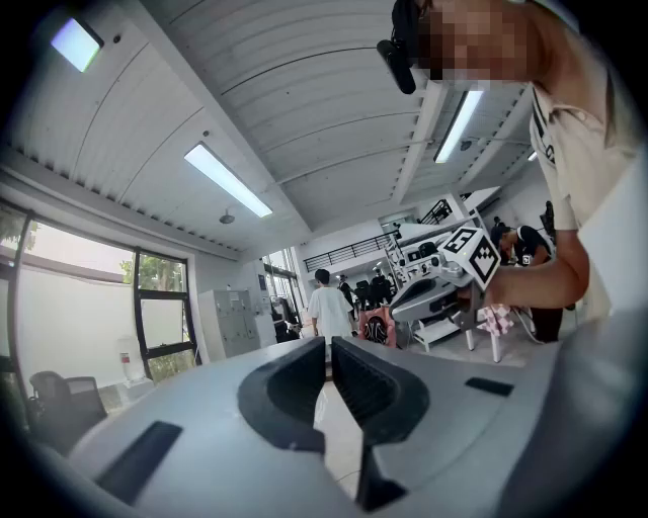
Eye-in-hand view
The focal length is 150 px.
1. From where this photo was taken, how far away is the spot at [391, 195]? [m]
2.995 m.
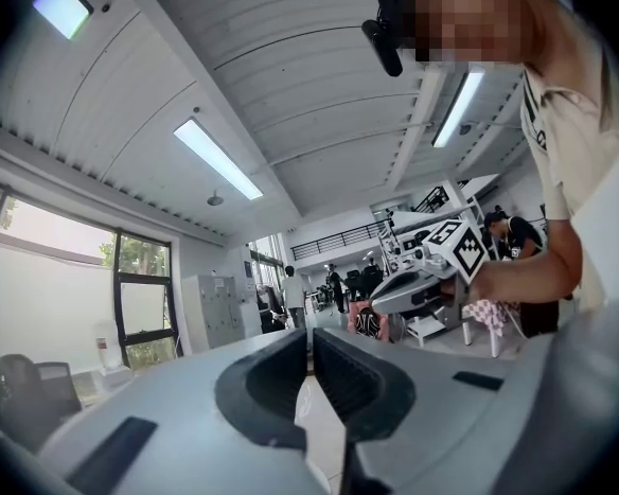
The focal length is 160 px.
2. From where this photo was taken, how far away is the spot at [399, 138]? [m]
1.878 m.
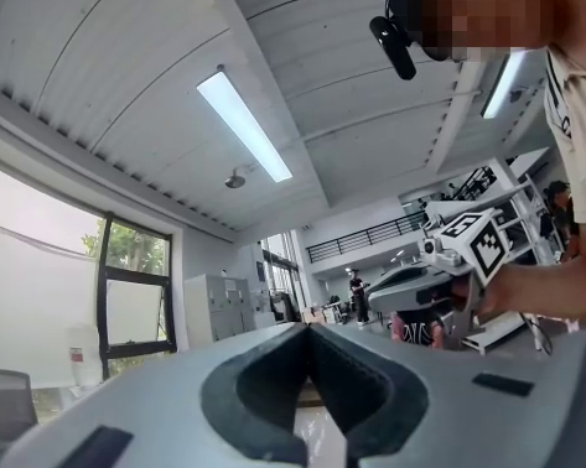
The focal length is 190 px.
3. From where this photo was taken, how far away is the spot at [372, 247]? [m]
5.277 m.
